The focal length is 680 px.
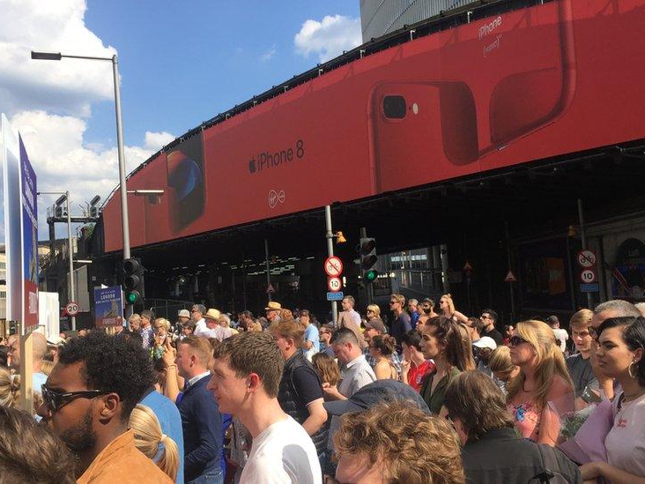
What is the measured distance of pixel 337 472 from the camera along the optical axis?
2.13m

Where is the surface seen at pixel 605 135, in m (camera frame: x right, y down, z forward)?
(8.60, -3.24, 20.55)

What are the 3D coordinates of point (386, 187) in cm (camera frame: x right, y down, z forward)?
(243, -208, 2576)

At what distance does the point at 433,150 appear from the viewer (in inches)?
960

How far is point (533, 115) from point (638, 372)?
19536 millimetres

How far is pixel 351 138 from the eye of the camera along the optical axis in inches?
1058

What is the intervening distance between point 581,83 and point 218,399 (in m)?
20.3

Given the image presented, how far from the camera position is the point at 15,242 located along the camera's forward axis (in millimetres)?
3845

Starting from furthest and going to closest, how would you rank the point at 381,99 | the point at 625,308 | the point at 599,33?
1. the point at 381,99
2. the point at 599,33
3. the point at 625,308

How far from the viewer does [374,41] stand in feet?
86.0

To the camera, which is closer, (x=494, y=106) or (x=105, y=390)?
(x=105, y=390)

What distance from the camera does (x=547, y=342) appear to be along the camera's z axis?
453 centimetres

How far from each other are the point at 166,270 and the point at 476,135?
112 feet

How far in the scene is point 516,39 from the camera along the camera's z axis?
2192 cm

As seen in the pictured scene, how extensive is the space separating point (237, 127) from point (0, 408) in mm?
32780

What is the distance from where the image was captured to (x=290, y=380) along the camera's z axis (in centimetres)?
515

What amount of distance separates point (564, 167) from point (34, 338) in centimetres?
1477

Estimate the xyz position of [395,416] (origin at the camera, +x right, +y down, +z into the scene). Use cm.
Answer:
(23, 56, 216)

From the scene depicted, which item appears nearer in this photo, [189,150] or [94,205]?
[189,150]

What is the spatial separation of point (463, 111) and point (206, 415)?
2063cm

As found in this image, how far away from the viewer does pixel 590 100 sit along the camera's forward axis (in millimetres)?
20725

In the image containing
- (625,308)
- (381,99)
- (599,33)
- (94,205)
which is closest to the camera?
(625,308)

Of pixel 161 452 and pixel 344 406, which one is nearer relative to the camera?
pixel 161 452
